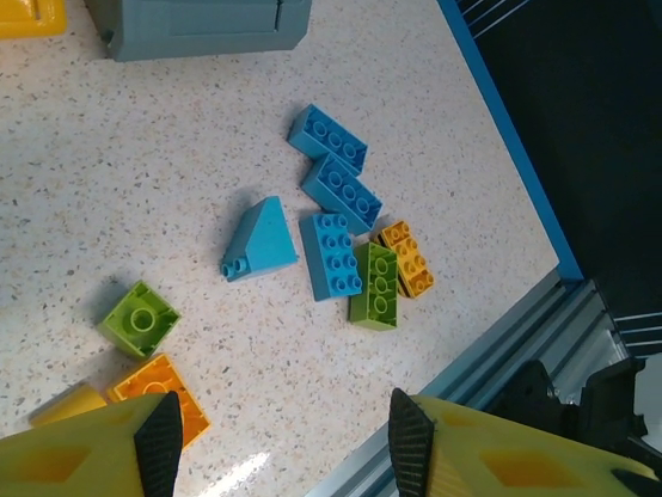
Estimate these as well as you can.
how far left-right is the green brick at [142, 318] relative to the hand Answer: For the green brick at [142, 318]: 8.0 centimeters to the left.
how far forward along the tool axis is the green brick at [142, 318] relative to the finger tips Answer: Around 14.2 centimeters forward.
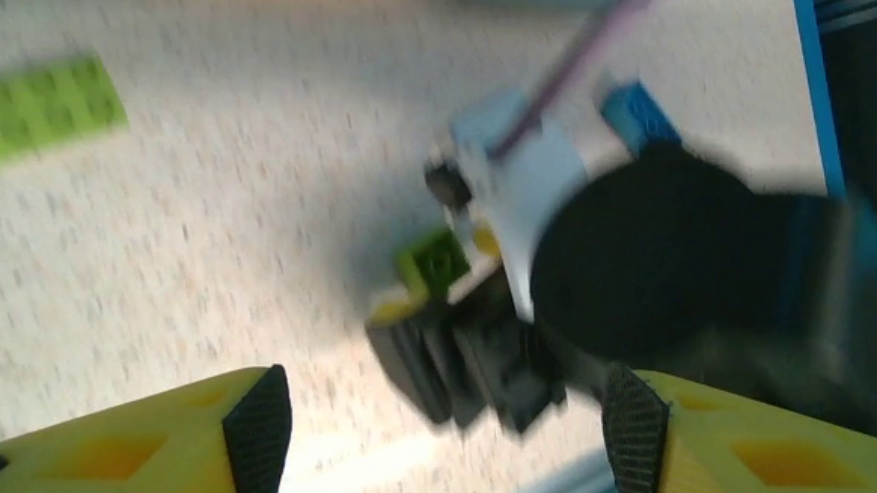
how far left-right is the flat green lego at [32, 109] relative to the hand Answer: For the flat green lego at [32, 109]: 17.1 centimeters to the left.
how far forward along the tool axis is the flat green lego at [32, 109] relative to the finger tips Answer: Around 15.4 centimeters forward.
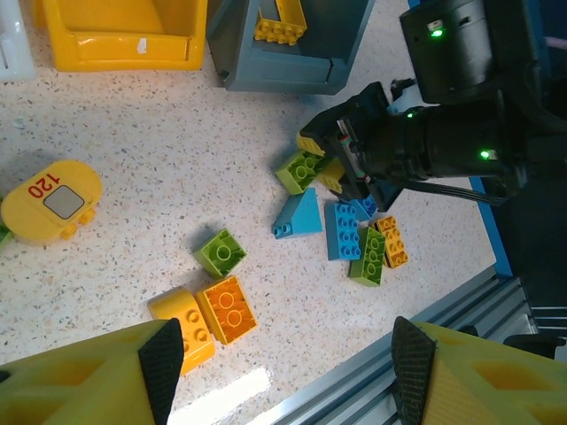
how far left-right is the orange lego at [230, 307] relative to the hand Answer: For the orange lego at [230, 307]: 4.8 centimeters to the left.
how far forward along the tool axis is the orange lego at [230, 307] relative to the finger tips Answer: Around 15.0 centimeters forward.
